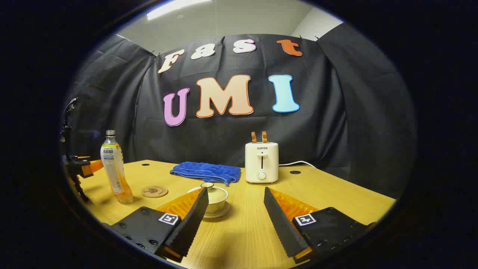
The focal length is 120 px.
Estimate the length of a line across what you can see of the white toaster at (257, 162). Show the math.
Actual size: about 12.6 cm
Edges: (245, 162), (278, 162)
Size in pixels = 278 - 245 = 33 px
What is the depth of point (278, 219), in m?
0.079
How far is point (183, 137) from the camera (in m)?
0.779
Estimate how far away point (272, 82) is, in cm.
70.5
